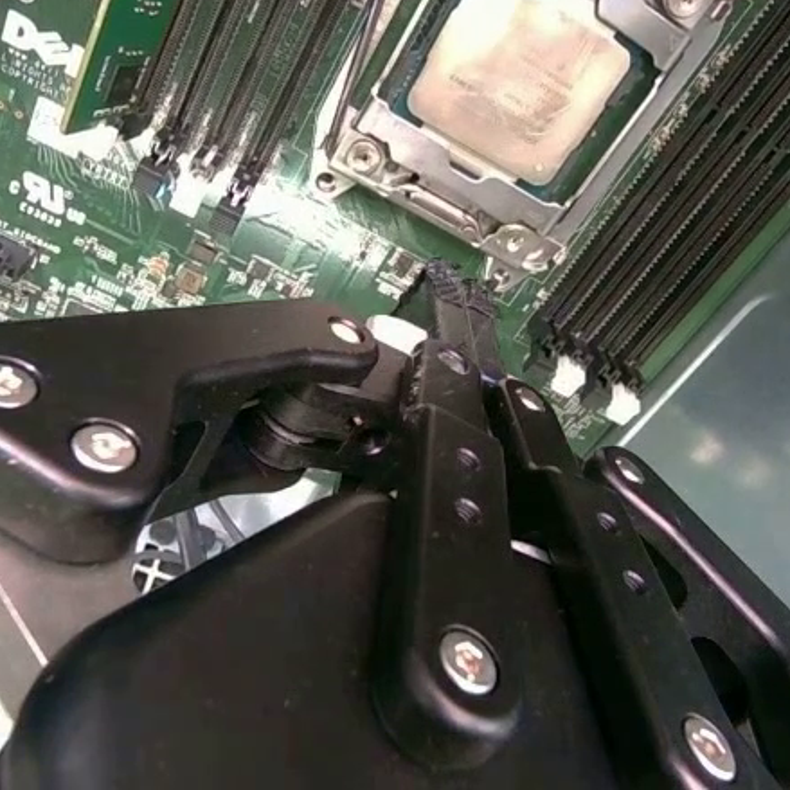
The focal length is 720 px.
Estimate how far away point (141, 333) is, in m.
0.09
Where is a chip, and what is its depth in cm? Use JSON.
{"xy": [520, 74], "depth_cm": 16.9}
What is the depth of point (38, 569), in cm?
6.5
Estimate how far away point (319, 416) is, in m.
0.11
